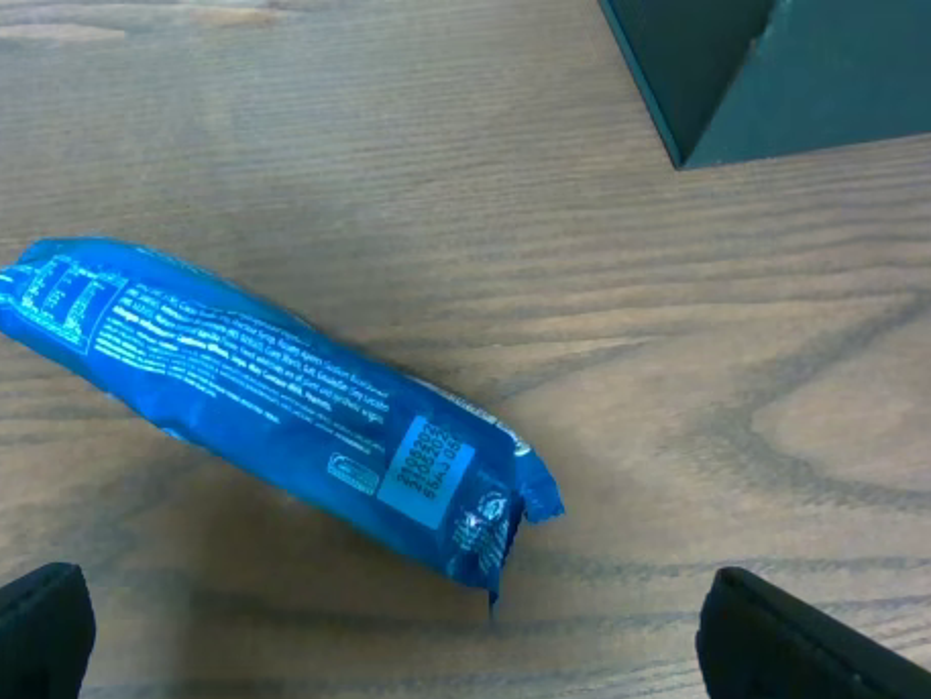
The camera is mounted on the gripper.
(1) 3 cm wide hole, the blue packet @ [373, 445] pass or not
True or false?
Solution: false
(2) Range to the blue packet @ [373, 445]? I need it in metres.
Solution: 0.166 m.
